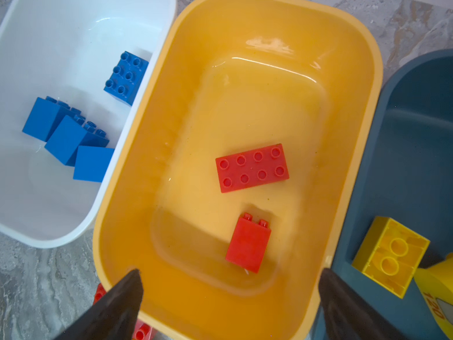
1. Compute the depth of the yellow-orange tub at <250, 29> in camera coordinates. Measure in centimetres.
18.0
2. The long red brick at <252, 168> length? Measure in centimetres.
6.3
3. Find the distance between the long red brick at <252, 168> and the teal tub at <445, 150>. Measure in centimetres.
17.8
